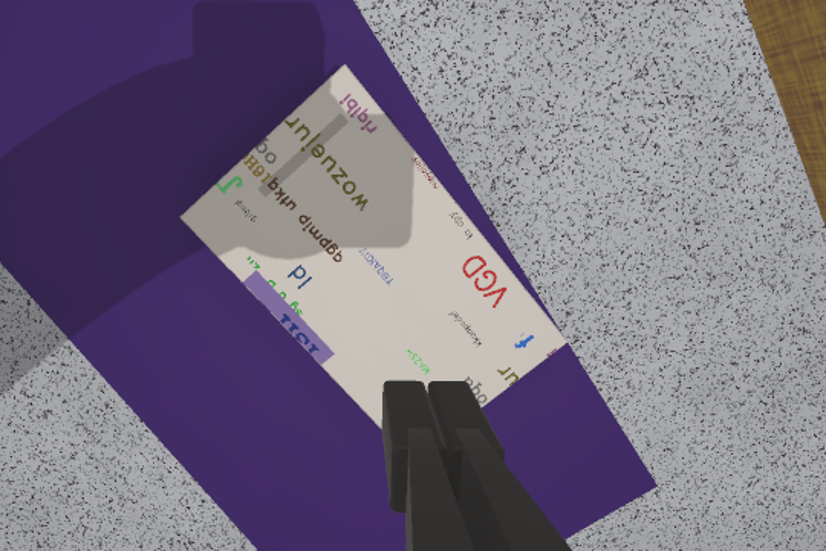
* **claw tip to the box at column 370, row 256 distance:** 152mm
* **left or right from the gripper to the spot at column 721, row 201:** Right
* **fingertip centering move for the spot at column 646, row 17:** 154mm to the right and 143mm up
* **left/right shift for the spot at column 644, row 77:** 157mm to the right
